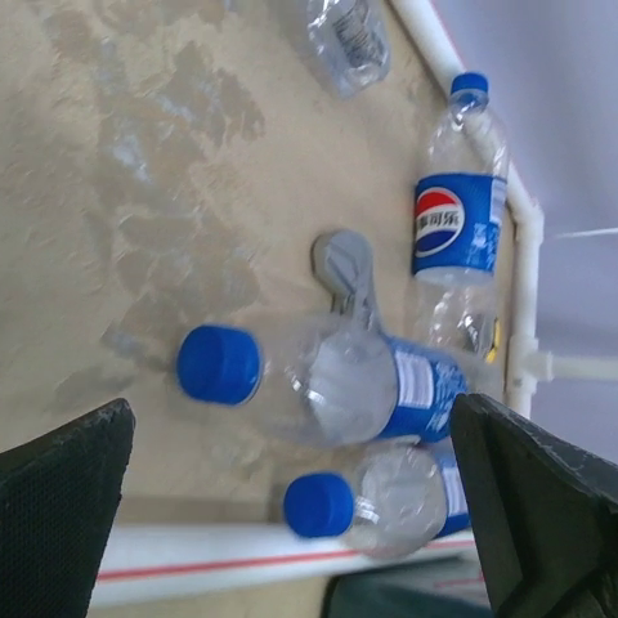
1. When pixel columns are numbered from the left, which object has the smaller column index, the cap seen at [220, 350] or the blue-labelled bottle seen at [335, 385]?
the cap
2. If the wrist camera rolled 180 degrees about its lens axis, on which side of the blue-labelled bottle seen at [335, 385] would the cap seen at [220, 350] appear, left or right?
right
